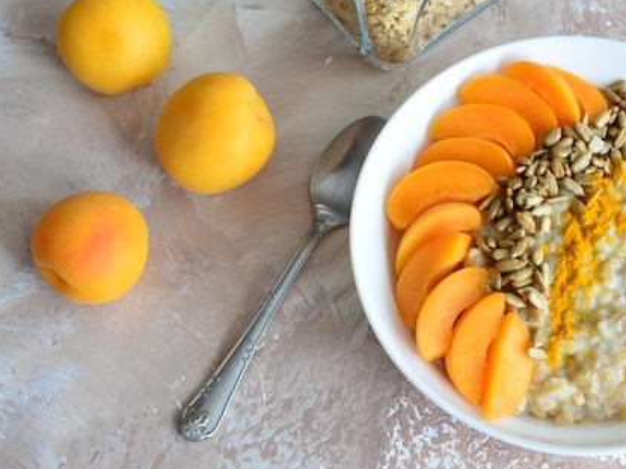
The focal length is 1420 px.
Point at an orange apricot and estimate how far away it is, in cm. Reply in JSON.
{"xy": [91, 246], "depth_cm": 57.7}
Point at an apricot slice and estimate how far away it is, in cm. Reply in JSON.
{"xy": [474, 344], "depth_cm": 56.2}
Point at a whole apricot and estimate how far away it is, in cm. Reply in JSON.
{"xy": [214, 133], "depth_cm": 58.6}
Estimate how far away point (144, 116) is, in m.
0.635
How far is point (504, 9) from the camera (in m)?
0.660
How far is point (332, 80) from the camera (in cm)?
64.4
